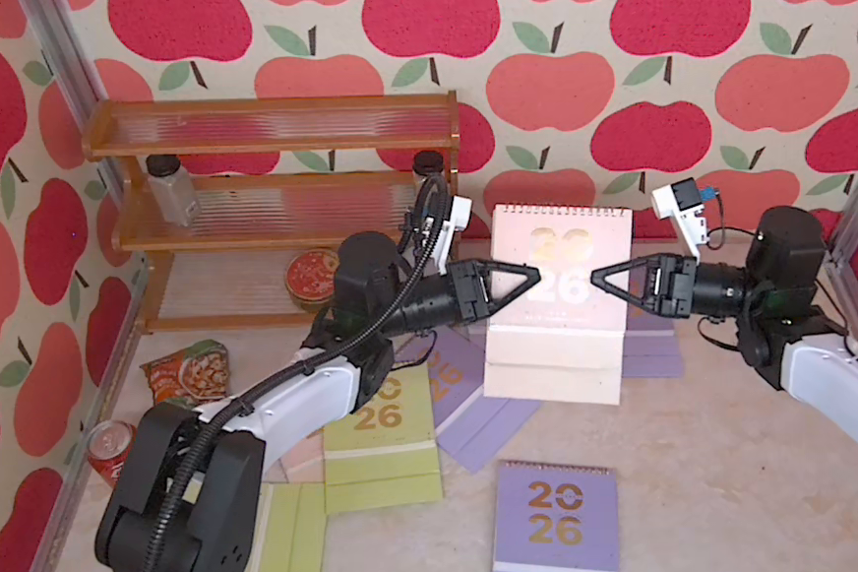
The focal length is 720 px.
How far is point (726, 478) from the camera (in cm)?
96.2
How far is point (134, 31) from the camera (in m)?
0.975
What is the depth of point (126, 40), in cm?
99.0
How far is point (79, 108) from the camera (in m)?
1.026
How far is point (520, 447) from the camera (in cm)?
99.6
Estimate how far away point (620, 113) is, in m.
1.092
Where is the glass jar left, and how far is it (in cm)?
(172, 183), 98.4 cm
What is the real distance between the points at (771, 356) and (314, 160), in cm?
75.8
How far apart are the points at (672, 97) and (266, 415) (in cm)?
80.0
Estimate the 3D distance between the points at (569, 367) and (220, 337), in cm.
57.9
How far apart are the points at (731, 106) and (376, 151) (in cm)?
54.4
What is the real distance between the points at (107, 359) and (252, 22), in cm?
56.7
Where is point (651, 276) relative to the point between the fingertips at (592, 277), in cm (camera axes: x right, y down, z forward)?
5.8, 0.0, -2.5
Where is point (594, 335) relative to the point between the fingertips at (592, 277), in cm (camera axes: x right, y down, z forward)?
0.2, 6.4, -0.3
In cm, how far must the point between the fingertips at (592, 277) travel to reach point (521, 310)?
8.7
